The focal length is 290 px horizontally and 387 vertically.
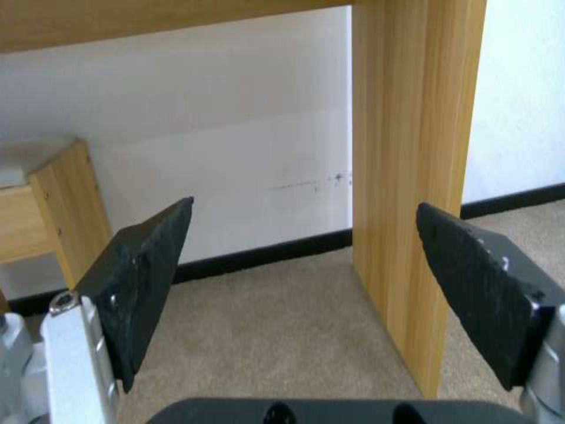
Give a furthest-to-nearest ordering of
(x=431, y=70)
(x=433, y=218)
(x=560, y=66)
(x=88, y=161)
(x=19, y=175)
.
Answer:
(x=560, y=66)
(x=88, y=161)
(x=19, y=175)
(x=431, y=70)
(x=433, y=218)

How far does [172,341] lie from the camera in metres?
0.714

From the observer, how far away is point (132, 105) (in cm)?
74.1

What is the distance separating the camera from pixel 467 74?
1.248ft

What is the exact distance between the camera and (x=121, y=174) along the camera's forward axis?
2.592 feet

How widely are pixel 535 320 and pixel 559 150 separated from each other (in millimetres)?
1289

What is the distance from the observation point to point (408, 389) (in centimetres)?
56.6

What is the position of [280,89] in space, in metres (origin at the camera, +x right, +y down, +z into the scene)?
(-0.003, -0.244, 0.784)

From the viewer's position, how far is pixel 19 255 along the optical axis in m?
0.565

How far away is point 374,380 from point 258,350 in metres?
0.260

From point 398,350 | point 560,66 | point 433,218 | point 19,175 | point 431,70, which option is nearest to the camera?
point 433,218

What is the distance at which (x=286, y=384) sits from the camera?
59.8 centimetres

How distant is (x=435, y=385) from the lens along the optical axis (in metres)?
0.553

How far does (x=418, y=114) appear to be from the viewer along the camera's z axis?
47.8cm

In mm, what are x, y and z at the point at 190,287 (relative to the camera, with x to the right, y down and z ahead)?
(-274, 178, 864)

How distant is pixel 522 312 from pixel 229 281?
32.92 inches

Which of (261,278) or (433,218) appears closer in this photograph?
(433,218)

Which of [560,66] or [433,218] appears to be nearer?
[433,218]

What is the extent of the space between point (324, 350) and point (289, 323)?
0.356 ft

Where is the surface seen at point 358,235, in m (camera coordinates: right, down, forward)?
(0.218, 0.057, 0.810)

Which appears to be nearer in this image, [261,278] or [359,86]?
[359,86]

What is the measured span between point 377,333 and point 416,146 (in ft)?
1.150

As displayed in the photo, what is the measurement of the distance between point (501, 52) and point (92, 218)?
120.0cm
